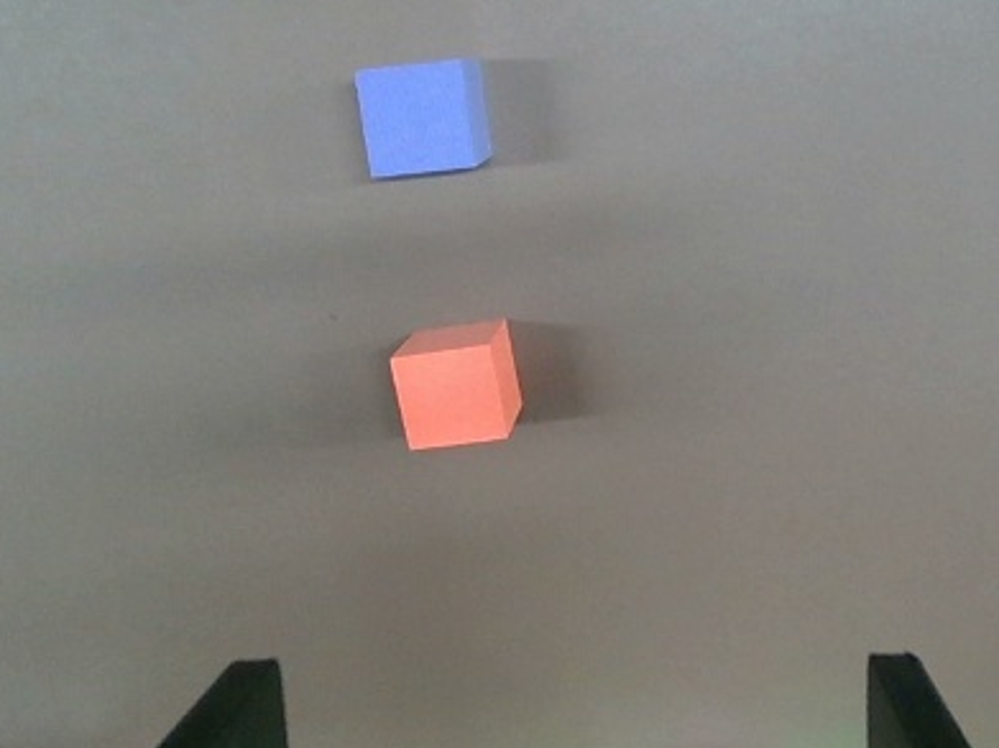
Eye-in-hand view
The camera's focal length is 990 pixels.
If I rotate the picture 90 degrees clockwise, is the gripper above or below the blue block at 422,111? Below
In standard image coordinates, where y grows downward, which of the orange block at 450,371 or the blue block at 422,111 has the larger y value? The orange block
